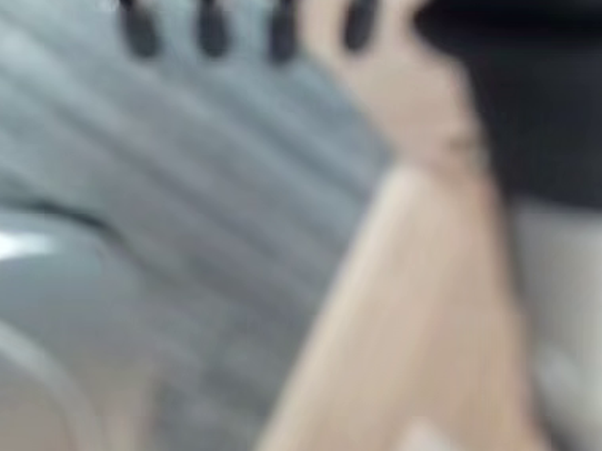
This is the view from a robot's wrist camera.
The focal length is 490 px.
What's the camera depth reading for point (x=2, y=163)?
46.8 cm
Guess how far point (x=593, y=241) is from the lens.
8.3 cm
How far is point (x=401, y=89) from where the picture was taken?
59.4 cm
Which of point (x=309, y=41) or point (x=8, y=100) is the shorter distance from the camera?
point (x=8, y=100)
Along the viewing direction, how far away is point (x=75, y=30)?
51.8 cm
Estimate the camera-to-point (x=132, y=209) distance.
52.4 cm
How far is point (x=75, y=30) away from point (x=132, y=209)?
20.5 cm
